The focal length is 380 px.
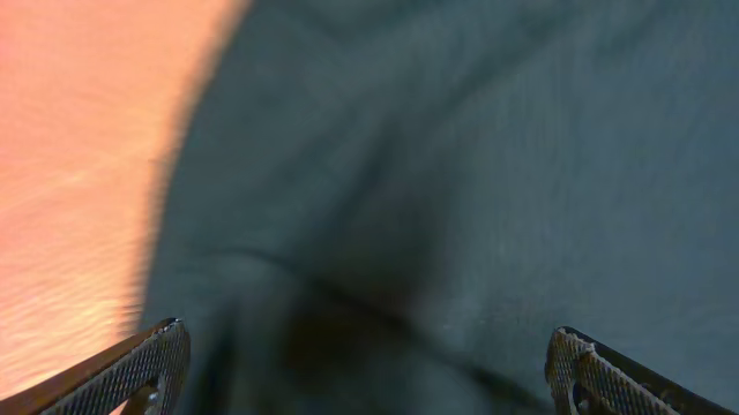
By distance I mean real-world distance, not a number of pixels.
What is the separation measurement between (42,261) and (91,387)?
0.176 m

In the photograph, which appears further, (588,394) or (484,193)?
(484,193)

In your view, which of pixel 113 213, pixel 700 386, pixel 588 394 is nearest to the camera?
pixel 588 394

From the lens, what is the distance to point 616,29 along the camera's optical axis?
170 millimetres

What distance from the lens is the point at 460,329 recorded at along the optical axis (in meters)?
0.162

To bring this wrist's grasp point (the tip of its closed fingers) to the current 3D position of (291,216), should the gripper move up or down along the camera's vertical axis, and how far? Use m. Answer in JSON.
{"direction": "up", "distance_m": 0.030}

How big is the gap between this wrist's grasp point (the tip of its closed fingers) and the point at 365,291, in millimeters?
74

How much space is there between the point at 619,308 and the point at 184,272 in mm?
196

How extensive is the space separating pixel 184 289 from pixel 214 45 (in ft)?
0.410

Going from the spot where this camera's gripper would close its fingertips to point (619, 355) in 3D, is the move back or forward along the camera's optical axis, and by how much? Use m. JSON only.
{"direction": "back", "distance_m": 0.020}

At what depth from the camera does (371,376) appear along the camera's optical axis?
0.164 meters

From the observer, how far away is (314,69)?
0.185 meters

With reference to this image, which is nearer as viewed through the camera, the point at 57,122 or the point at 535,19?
the point at 535,19

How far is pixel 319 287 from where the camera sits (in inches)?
6.76

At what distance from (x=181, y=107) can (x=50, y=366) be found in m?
0.143

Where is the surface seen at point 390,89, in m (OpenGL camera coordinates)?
(0.009, 0.057, -0.179)

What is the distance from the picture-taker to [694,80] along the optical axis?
16.3cm

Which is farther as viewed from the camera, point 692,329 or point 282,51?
point 282,51

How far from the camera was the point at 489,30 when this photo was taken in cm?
17.7

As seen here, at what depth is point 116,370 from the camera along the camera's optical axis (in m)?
0.069

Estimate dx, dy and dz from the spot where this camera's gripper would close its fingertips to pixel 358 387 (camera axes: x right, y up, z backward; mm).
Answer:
(-5, -45, -69)

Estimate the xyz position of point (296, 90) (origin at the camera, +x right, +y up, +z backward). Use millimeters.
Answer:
(-37, 58, -185)

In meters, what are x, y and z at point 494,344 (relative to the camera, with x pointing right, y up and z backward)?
(0.053, -0.058, -0.160)

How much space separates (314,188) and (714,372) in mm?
183

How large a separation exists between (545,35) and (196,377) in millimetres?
228

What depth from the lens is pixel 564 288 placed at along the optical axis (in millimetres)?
159

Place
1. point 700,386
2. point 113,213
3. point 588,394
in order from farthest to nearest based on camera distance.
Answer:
point 113,213, point 700,386, point 588,394
